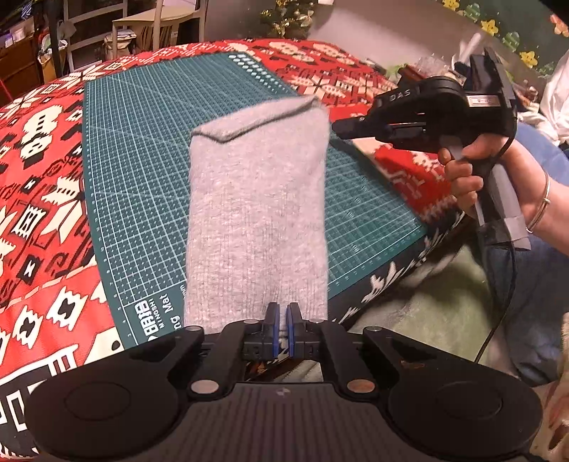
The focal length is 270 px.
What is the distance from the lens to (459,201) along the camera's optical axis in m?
0.201

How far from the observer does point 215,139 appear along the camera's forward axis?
0.227 metres

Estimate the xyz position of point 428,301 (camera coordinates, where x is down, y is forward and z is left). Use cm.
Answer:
(6.3, 27.3, -16.9)

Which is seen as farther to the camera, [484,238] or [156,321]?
[484,238]

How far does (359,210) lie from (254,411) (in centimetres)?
23.2

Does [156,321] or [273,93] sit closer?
[156,321]

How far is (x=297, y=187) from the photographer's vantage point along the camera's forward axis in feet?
0.711

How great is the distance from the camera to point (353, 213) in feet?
0.820

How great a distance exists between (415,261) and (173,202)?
24.4 cm

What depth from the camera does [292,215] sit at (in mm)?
201

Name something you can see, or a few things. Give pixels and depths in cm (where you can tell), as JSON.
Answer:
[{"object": "grey ribbed knit garment", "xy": [258, 213]}, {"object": "green gridded cutting mat", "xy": [142, 149], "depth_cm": 22.8}]

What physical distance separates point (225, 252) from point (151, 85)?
12.69 inches

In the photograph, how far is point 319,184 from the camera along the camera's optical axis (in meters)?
0.234

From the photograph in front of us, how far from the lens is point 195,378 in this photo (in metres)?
0.061

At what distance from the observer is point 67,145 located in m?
0.208

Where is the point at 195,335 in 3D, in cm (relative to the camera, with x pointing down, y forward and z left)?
(3.1, 8.7, 3.2)

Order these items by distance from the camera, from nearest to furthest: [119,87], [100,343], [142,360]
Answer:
[142,360] < [100,343] < [119,87]

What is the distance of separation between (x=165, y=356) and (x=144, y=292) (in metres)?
0.104
